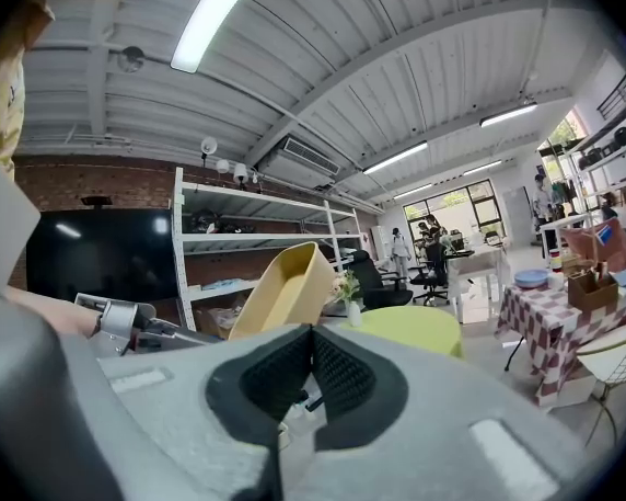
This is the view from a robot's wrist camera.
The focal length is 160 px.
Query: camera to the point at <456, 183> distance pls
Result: About 4.282 m
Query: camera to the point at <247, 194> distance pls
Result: About 1.562 m
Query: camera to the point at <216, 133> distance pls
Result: About 1.753 m
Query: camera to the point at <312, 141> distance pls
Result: About 2.449 m
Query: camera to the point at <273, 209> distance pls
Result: About 2.150 m
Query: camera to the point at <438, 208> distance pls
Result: About 4.872 m
